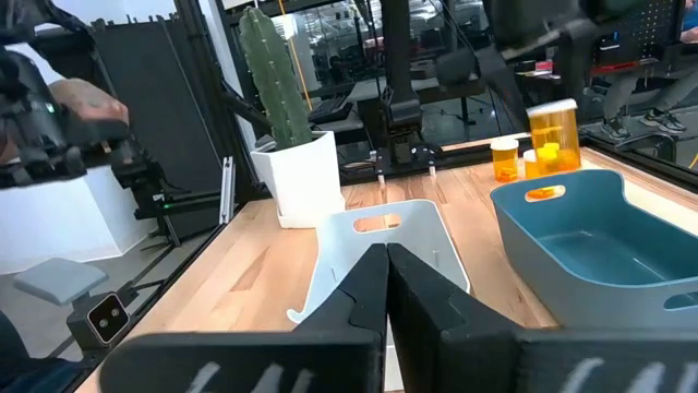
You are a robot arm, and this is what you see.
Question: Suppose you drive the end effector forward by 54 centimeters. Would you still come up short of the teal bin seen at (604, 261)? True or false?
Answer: False.

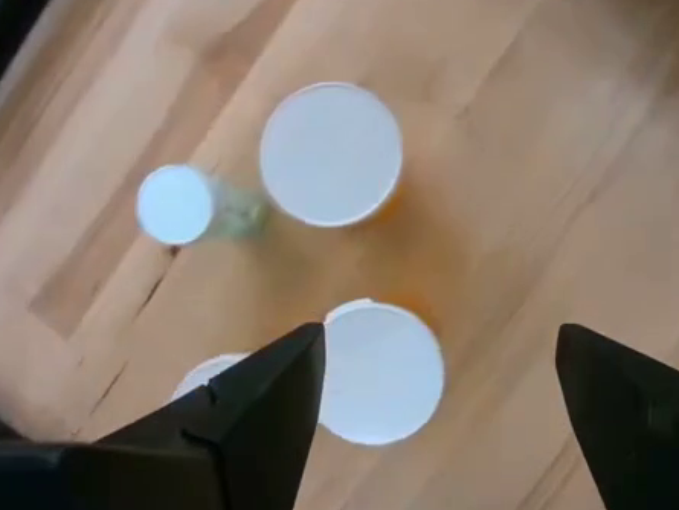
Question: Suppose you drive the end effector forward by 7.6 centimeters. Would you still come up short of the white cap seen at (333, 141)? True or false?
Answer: False.

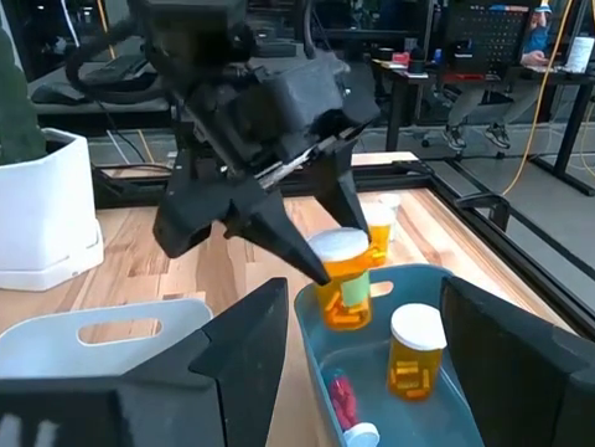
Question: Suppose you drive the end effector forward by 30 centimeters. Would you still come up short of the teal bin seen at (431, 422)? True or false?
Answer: False.

